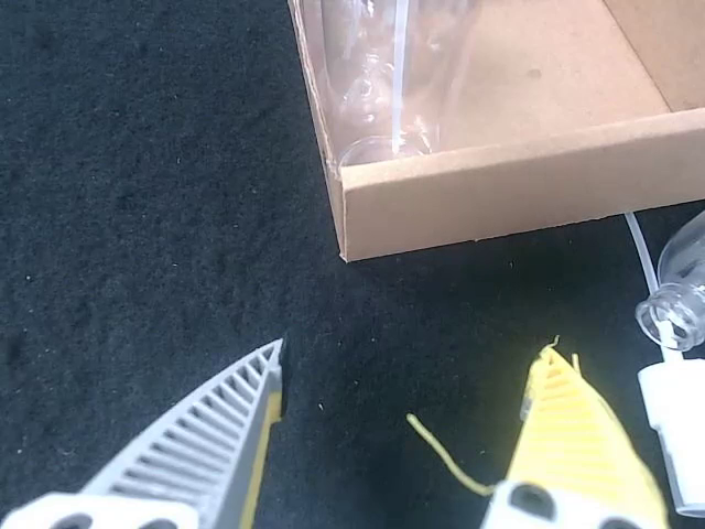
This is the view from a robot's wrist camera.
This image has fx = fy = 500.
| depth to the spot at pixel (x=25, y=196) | 201 millimetres |
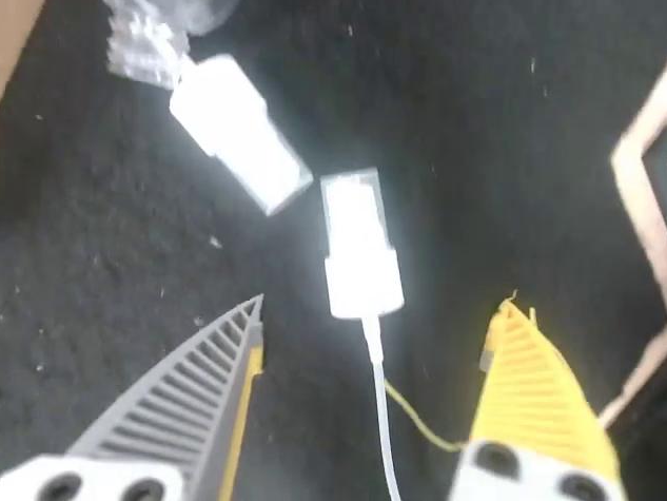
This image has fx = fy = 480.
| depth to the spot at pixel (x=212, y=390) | 96 millimetres |
